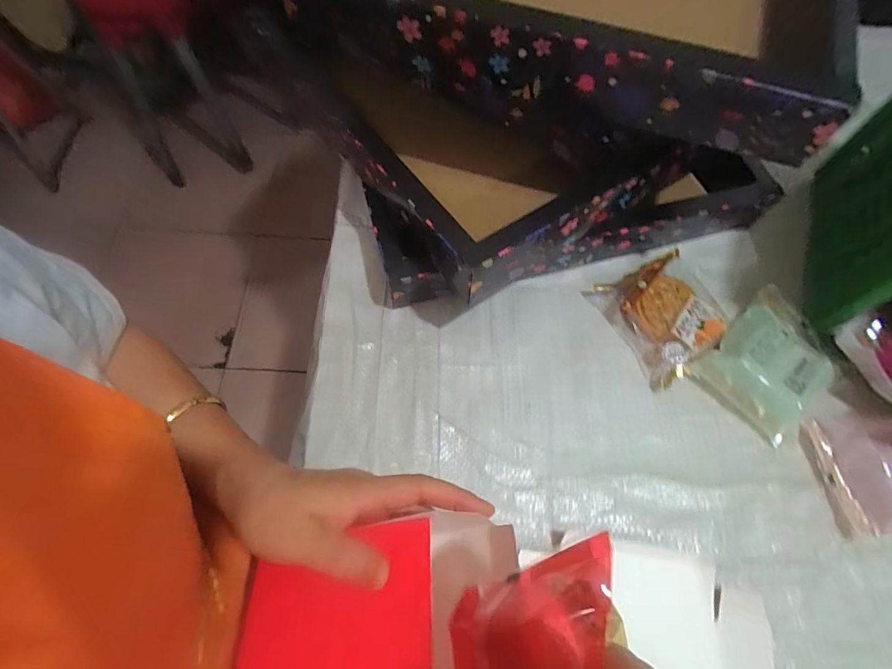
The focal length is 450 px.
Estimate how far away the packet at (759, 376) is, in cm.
44.2
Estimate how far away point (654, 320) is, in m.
0.45
